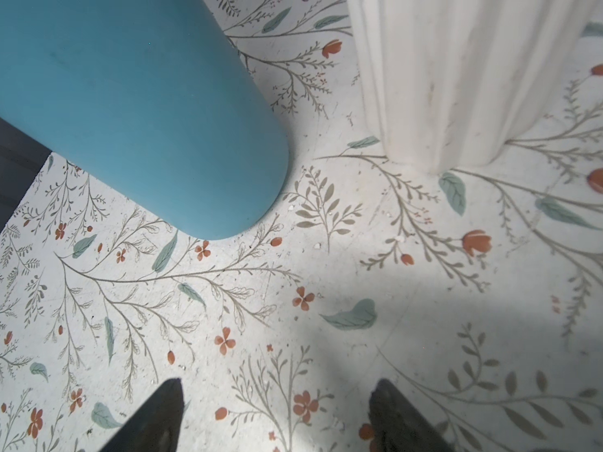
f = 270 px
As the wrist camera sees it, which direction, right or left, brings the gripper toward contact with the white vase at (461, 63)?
right
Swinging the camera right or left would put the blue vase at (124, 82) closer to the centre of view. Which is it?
left
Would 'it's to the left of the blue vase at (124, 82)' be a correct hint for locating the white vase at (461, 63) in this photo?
no
